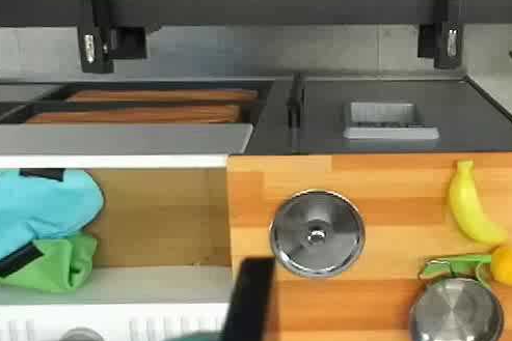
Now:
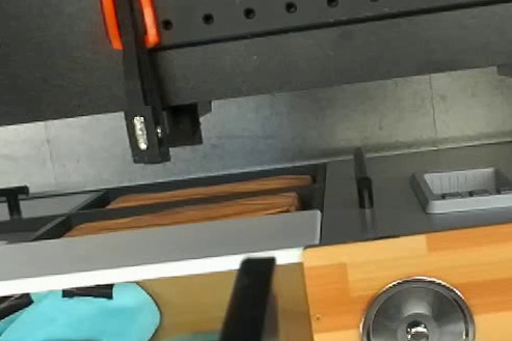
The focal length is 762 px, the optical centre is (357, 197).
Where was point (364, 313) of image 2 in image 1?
[273, 215]
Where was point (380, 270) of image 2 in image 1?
[291, 180]
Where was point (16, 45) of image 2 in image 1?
out of view
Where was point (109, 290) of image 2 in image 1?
[60, 174]
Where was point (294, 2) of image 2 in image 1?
out of view
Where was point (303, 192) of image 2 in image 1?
[245, 106]
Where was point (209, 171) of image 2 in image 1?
[165, 77]
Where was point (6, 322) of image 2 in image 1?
out of view
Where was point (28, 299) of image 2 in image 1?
out of view
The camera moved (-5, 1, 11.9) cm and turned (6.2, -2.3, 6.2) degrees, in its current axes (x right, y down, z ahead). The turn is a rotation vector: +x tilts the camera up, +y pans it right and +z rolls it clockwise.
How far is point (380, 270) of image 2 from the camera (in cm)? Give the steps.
In image 1: (291, 180)
Lens distortion: small
Without the rotation = (291, 180) rotated by (-6.2, 2.3, -6.2) degrees = (325, 268)
Disparity in x = 325 - 380 = -55 px
Pixels from centre = 325 - 357 = -32 px
Depth = (focal length · move right - pixels from centre · move ahead) / disparity = (762 · (-5) - (-32) · 11.9) / (-55) = (-3810 - (-380.8)) / (-55) = -3429.2 / (-55) = 62.3 cm
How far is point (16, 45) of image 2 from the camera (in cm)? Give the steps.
In image 1: out of view, so can't triangulate
Depth ≈ 47.5 cm
